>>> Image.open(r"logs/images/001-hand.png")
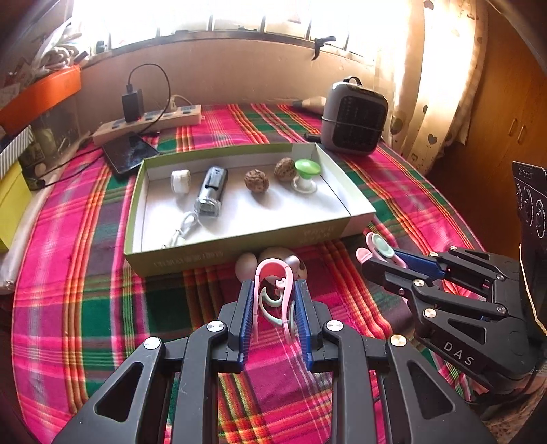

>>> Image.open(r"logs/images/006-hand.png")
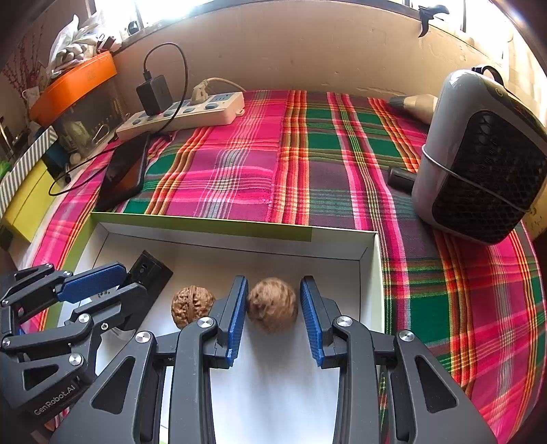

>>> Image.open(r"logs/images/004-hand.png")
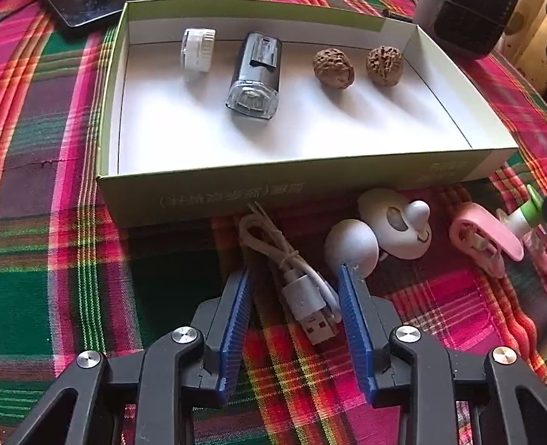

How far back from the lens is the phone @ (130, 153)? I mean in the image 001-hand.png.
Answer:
268 millimetres
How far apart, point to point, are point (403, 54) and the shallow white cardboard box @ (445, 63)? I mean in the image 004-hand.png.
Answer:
53 millimetres
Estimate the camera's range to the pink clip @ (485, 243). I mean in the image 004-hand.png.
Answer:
151 millimetres
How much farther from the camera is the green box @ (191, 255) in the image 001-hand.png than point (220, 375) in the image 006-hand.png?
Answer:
55 millimetres
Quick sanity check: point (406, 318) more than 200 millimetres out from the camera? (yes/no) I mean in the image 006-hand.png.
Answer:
no
